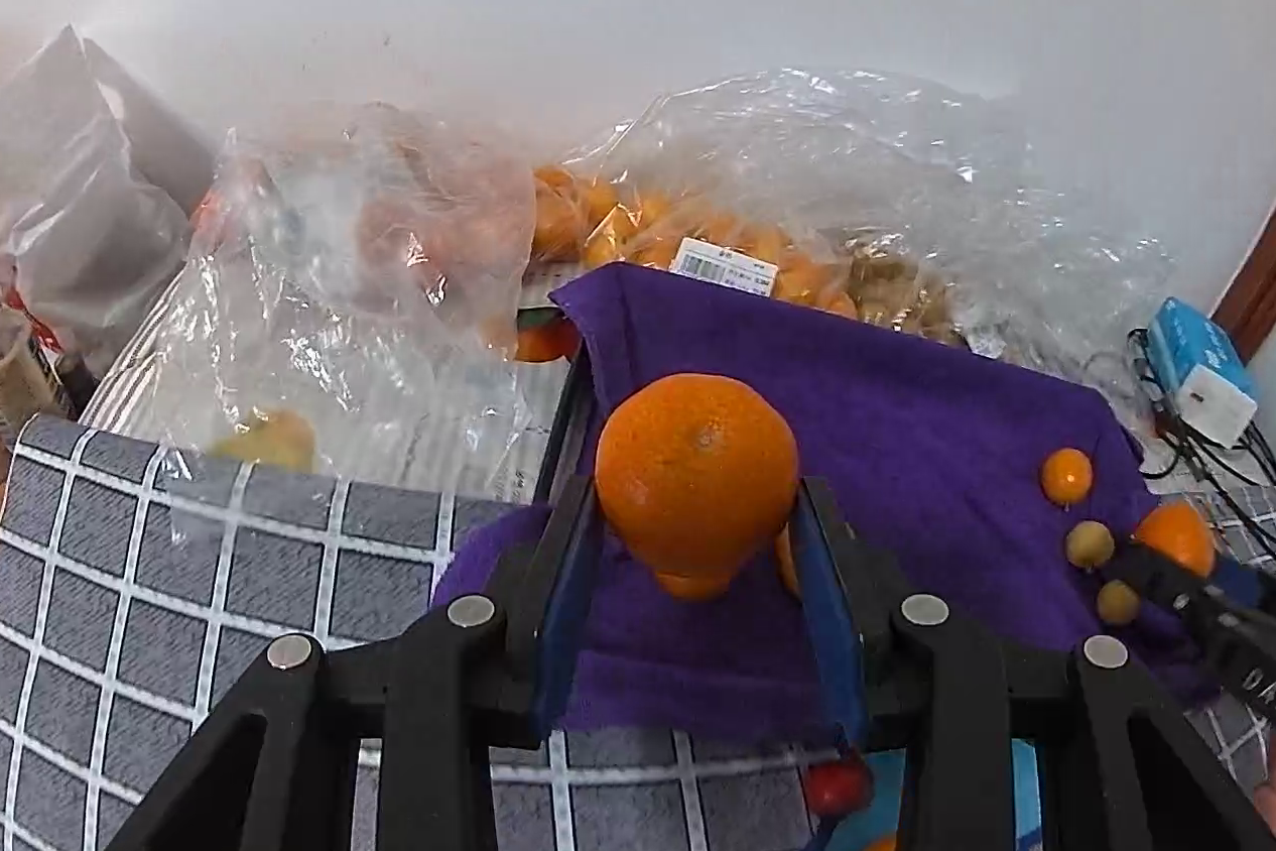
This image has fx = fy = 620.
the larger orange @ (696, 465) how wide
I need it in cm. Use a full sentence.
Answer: Measured across, the larger orange @ (696, 465) comes to 3.7 cm.
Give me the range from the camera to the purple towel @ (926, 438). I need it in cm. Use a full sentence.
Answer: Relative to the camera, the purple towel @ (926, 438) sits at a depth of 31.8 cm.
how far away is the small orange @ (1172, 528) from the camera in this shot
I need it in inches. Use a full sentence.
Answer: From where the picture was taken, the small orange @ (1172, 528) is about 7.2 in away.
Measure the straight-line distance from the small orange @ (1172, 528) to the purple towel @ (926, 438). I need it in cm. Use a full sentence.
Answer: The purple towel @ (926, 438) lies at a distance from the small orange @ (1172, 528) of about 15.0 cm.
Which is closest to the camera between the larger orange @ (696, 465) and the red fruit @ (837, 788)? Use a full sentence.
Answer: Of the red fruit @ (837, 788) and the larger orange @ (696, 465), the one nearer the lens is the larger orange.
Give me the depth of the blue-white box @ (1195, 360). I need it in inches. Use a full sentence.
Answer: The distance between the lens and the blue-white box @ (1195, 360) is 16.0 in.
